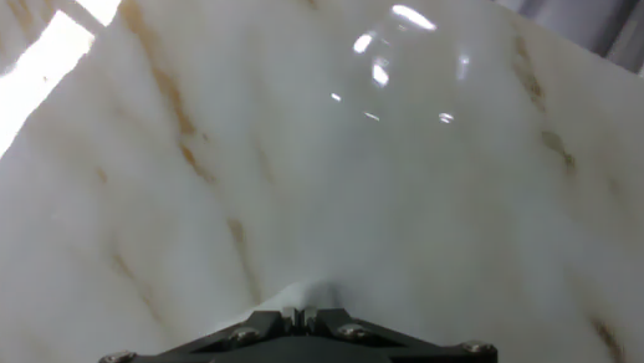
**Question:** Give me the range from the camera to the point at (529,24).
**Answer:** Approximately 0.281 m.

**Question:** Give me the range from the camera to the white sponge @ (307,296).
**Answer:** Approximately 0.270 m.

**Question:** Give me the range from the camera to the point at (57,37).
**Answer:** Approximately 0.295 m.

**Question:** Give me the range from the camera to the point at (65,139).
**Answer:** Approximately 0.288 m.

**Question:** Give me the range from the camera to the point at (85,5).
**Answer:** Approximately 0.297 m.

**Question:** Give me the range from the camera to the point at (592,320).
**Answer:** Approximately 0.261 m.

